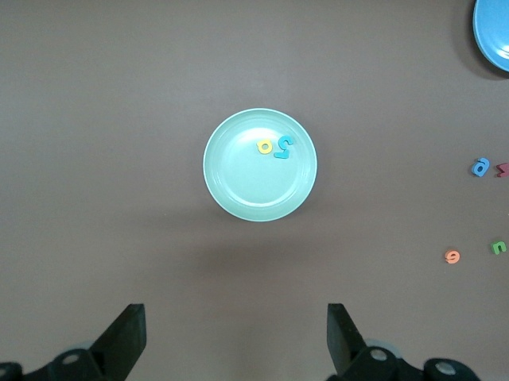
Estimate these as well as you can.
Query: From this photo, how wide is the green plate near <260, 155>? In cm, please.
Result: 19.8 centimetres
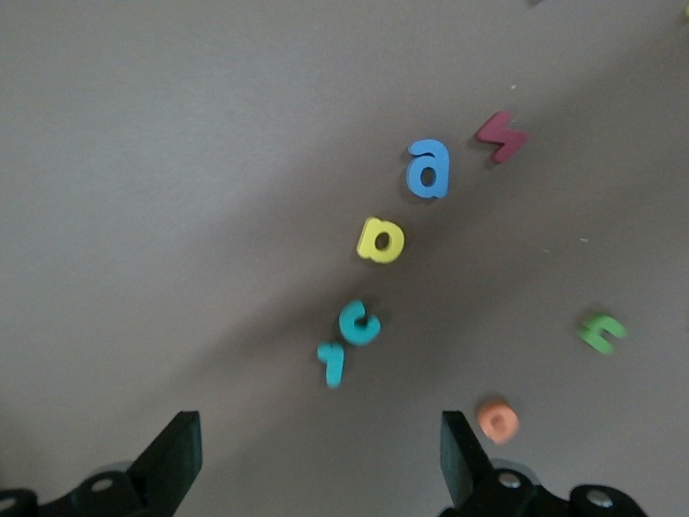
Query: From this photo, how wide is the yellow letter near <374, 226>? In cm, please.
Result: 2.7 centimetres
